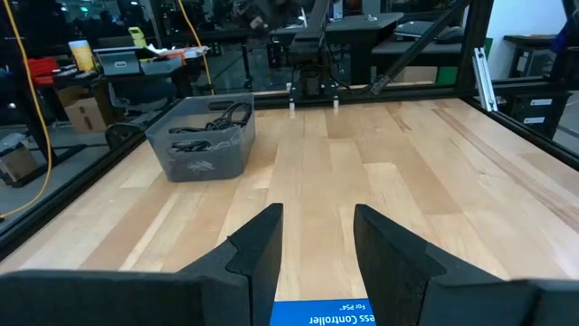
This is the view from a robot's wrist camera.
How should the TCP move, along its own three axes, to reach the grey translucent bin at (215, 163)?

Left 12.9 cm / down 9.5 cm / forward 32.9 cm

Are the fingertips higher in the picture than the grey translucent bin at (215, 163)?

Nope

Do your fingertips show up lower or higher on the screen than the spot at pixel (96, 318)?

Higher

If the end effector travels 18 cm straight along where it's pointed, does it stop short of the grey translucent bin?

Yep

